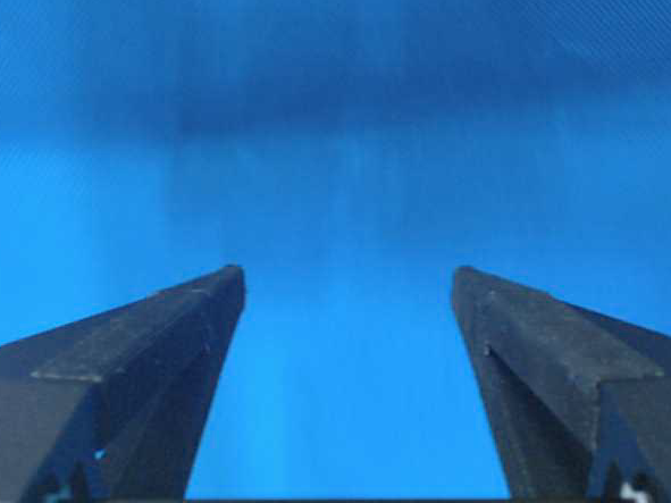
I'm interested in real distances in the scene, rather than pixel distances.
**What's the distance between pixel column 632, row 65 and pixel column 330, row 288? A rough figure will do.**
0.10 meters.

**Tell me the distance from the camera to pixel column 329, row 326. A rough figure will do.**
0.21 meters.

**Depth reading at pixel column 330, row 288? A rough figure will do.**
0.20 meters.

